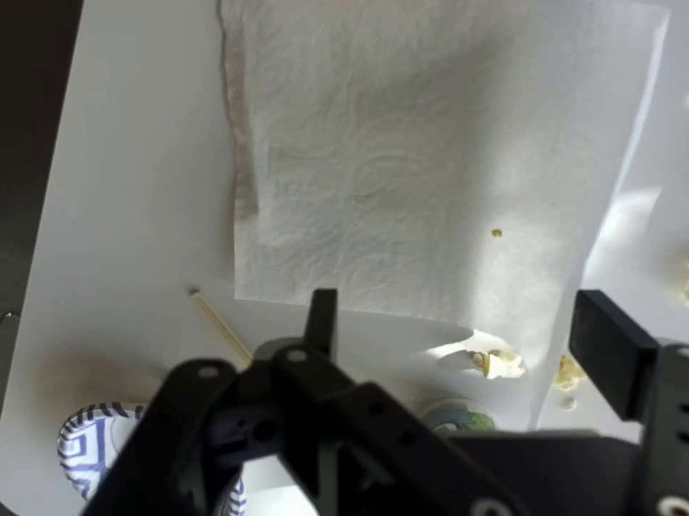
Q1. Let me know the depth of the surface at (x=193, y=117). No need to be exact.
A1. About 29 cm.

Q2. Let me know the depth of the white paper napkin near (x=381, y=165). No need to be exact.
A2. About 28 cm.

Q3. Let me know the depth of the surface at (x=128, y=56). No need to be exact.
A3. About 28 cm.

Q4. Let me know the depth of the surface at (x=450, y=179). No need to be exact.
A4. About 27 cm.

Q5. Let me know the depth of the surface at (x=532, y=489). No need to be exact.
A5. About 8 cm.

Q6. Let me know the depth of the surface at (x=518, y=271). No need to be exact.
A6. About 29 cm.

